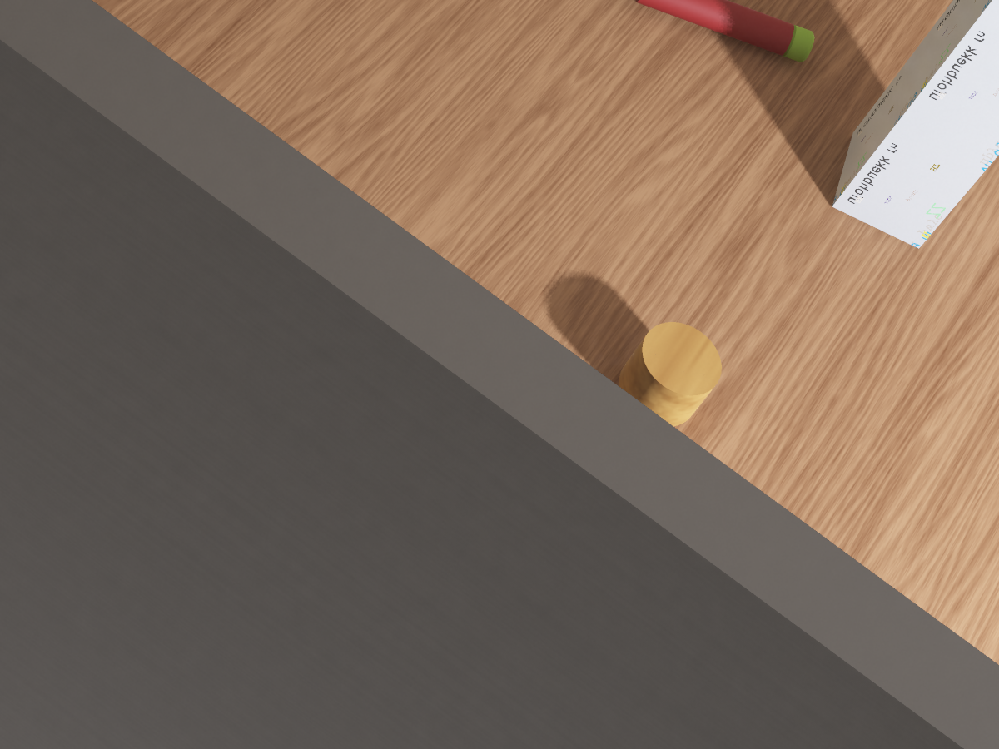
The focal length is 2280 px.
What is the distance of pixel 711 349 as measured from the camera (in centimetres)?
84.5

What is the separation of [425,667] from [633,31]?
51.8 centimetres

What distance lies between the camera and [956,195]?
0.909m

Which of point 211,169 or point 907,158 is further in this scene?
point 907,158

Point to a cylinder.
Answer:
(672, 371)

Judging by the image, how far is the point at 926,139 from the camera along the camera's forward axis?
89.1 cm

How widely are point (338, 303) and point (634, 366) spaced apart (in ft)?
1.420

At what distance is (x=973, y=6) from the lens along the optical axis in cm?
85.4

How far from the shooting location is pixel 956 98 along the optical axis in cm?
87.1

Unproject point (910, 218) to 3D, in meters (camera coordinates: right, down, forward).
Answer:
(0.167, -0.063, 0.927)

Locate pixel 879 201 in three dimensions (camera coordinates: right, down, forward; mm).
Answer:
(154, -70, 925)

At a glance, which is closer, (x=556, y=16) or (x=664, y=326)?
(x=664, y=326)

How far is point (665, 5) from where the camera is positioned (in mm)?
953

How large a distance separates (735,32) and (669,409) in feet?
0.660

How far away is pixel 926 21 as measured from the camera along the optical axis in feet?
3.327

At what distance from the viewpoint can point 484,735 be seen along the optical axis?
48.6 centimetres

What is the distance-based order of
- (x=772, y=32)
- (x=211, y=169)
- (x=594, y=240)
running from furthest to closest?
(x=772, y=32), (x=594, y=240), (x=211, y=169)

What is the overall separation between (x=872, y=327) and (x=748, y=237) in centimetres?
6.1
